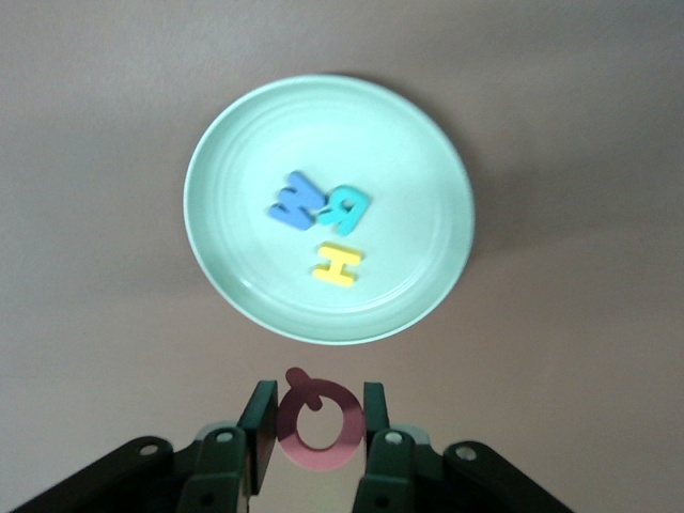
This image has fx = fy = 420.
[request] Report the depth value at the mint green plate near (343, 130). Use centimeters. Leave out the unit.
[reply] 27
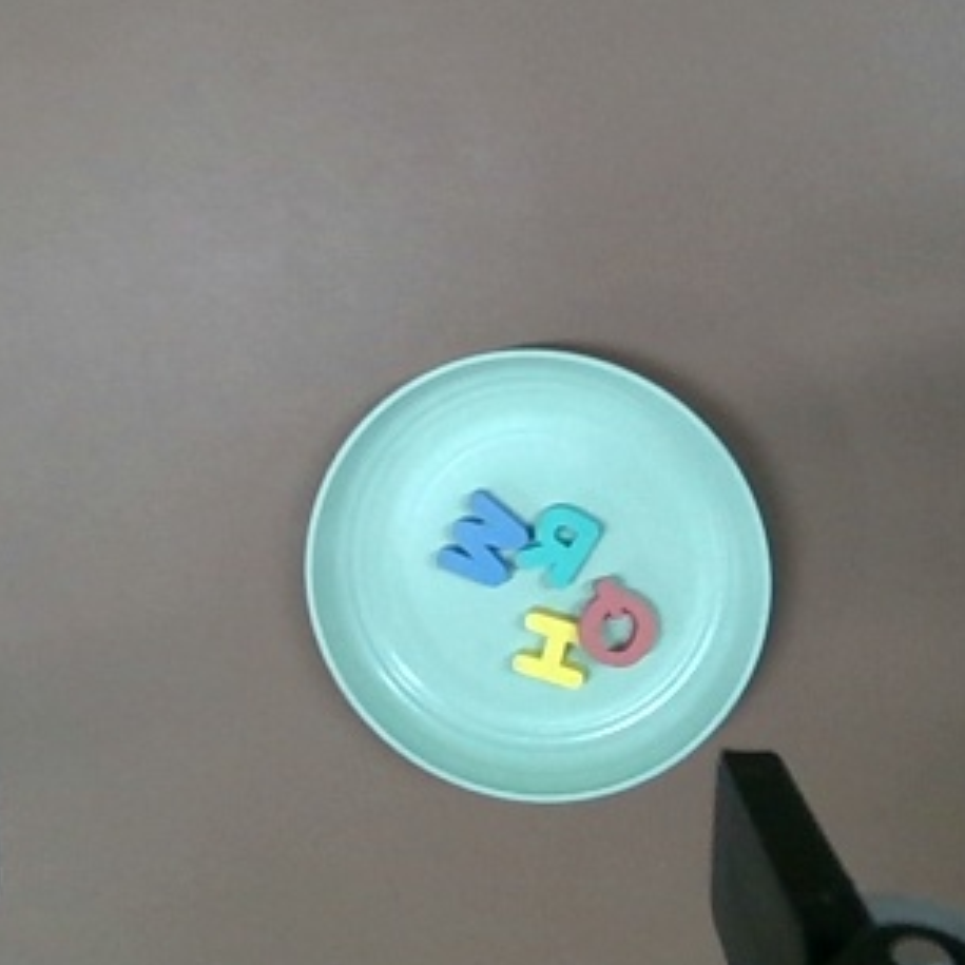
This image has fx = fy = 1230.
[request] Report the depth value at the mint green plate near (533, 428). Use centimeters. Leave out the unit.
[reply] 54
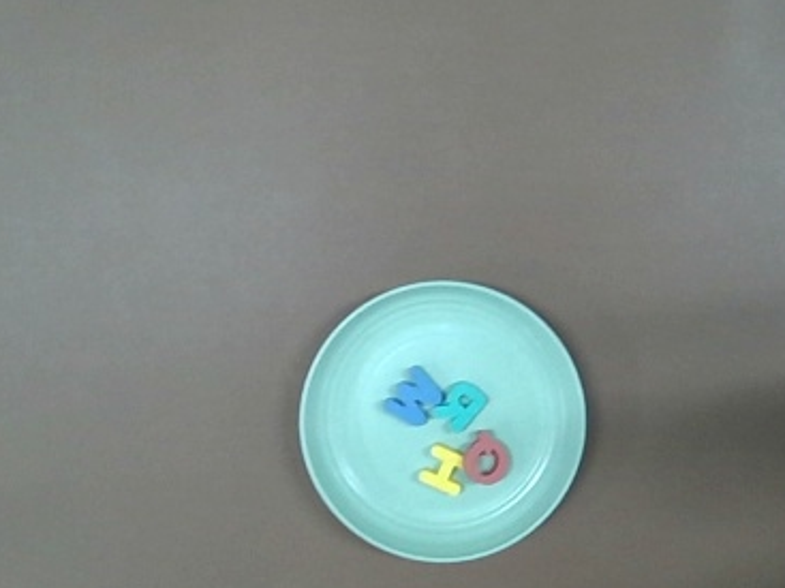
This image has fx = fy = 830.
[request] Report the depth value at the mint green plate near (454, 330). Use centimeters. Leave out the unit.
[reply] 60
